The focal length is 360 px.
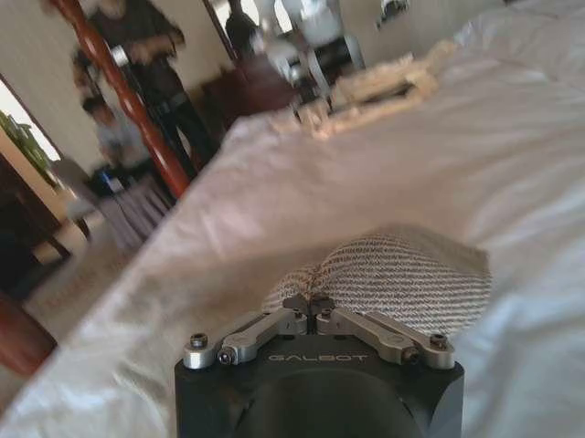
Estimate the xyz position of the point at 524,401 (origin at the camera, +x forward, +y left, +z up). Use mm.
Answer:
(286, -190, -145)

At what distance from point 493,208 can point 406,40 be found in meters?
3.324

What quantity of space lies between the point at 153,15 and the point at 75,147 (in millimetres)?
2749

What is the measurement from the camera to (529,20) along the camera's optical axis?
3.422 feet

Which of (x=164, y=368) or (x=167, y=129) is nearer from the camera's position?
(x=164, y=368)

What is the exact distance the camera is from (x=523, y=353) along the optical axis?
1.033 feet

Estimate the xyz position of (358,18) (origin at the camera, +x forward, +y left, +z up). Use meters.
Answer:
(3.214, -0.637, 1.841)

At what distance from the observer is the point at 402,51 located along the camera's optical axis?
332.5 cm

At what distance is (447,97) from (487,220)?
22.67 inches

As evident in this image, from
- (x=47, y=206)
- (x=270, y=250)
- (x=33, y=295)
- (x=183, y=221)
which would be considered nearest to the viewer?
(x=270, y=250)

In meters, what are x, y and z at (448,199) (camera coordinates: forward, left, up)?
(0.556, -0.249, 0.035)

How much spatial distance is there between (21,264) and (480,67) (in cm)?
403.1

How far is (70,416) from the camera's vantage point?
0.485m

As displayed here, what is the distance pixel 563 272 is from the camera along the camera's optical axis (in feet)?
1.182

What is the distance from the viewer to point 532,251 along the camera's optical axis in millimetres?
400

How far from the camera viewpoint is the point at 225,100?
127.15 inches

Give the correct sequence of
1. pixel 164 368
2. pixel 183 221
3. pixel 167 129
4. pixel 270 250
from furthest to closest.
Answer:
pixel 167 129, pixel 183 221, pixel 270 250, pixel 164 368

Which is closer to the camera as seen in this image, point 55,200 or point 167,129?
point 167,129

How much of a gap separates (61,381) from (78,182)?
8.608 feet

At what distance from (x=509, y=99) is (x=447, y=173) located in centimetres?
28.4

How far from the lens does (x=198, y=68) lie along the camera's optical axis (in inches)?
137.58

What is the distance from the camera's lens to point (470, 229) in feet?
1.572

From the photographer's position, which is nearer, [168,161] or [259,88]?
[168,161]
